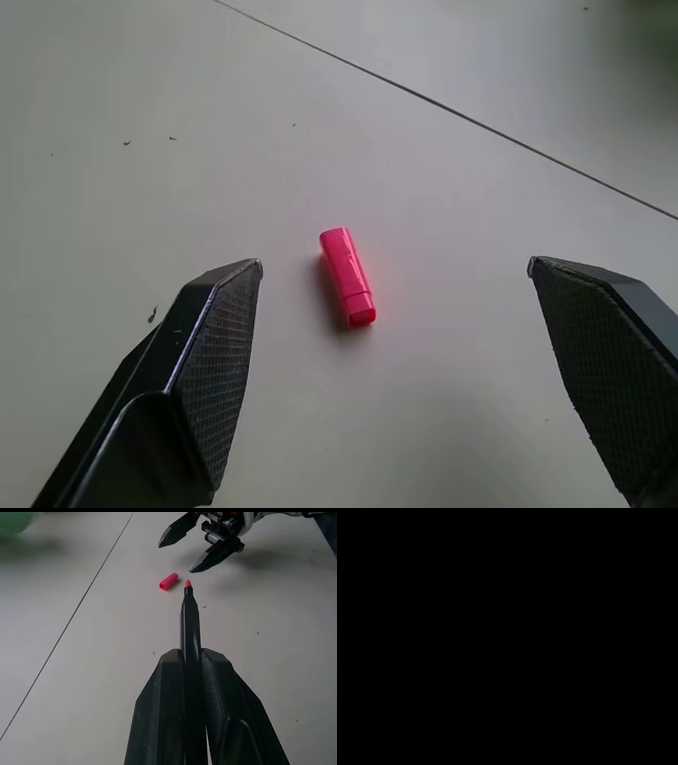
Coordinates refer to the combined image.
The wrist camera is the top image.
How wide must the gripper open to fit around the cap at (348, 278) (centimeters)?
1.1 centimeters.
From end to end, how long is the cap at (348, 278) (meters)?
0.034 meters.
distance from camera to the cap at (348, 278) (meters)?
0.129 meters.
